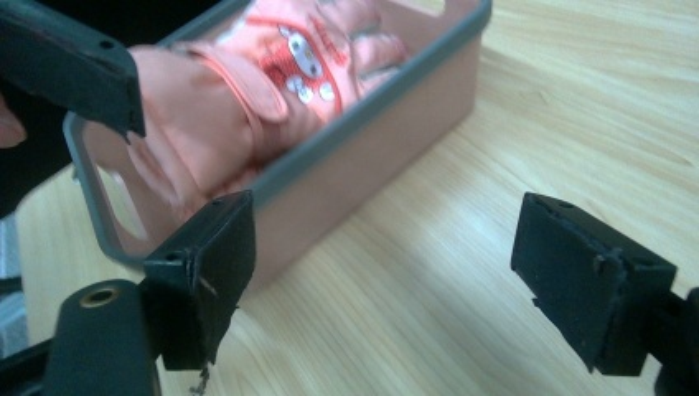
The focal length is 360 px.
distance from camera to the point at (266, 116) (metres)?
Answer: 0.200m.
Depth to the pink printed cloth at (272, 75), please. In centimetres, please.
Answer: 21.5cm or so.
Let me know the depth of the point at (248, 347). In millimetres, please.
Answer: It's roughly 222mm from the lens.
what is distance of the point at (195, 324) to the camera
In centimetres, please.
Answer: Approximately 6.7cm.
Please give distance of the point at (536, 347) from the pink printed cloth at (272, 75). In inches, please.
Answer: Approximately 8.2in.
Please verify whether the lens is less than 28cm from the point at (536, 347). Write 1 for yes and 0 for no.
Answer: 1
